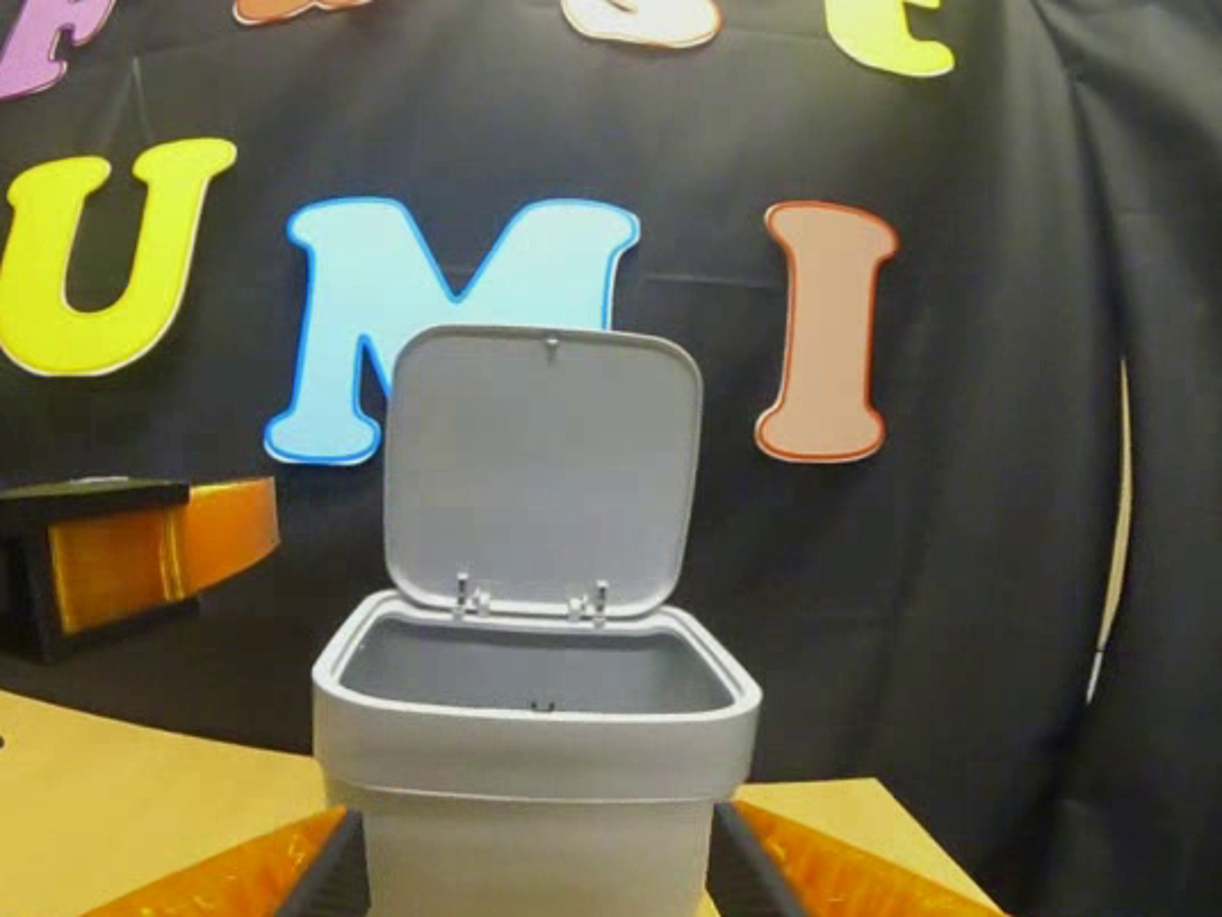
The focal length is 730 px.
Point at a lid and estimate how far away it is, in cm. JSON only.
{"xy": [543, 416], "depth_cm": 43.8}
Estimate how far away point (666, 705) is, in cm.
46.1
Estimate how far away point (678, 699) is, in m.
0.43
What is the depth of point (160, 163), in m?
0.64
